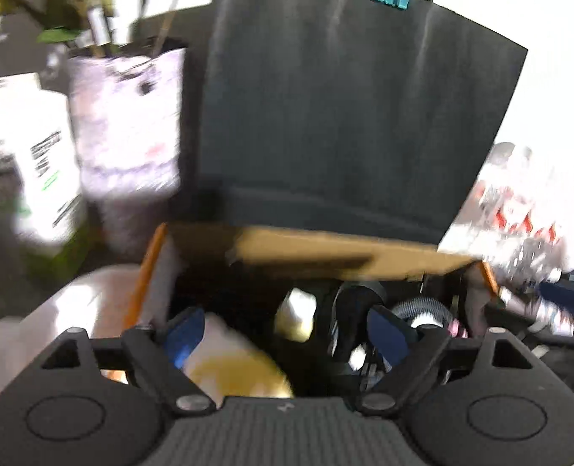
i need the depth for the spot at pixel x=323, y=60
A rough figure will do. 8 inches
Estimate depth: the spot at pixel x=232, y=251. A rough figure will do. 11 inches
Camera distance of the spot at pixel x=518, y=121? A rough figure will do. 12 inches
